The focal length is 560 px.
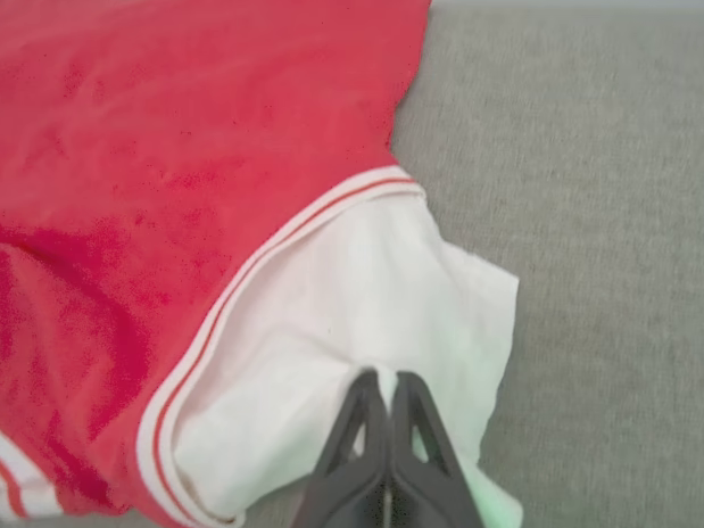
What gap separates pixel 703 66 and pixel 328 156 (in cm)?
19.1

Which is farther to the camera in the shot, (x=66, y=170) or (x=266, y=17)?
(x=266, y=17)

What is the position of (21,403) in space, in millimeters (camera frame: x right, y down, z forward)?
(-118, 50, 204)

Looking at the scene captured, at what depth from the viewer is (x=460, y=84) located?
27.9 centimetres

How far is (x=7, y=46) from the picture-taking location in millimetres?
329

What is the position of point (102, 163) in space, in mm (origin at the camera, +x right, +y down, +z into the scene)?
(-110, -45, 258)

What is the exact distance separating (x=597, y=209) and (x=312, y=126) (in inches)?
4.97

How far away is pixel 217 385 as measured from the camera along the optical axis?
0.159 meters

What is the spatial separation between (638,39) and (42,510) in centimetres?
33.6

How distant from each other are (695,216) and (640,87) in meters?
0.079

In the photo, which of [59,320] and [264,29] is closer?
[59,320]

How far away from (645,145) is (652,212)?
3.8 cm

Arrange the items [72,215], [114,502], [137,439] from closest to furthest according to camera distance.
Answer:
1. [137,439]
2. [114,502]
3. [72,215]

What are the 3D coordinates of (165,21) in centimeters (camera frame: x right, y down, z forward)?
(-10.2, -13.3, 31.8)

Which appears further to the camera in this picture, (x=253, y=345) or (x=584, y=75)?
(x=584, y=75)

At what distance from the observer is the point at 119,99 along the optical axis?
28.1cm

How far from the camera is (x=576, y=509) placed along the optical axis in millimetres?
169

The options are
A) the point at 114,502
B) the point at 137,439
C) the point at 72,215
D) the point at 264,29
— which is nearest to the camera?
the point at 137,439

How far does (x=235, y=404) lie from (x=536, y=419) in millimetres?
100

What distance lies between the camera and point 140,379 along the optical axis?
193 mm

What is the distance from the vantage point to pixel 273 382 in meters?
0.147

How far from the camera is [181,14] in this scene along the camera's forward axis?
32.2cm

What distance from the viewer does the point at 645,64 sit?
0.274 meters
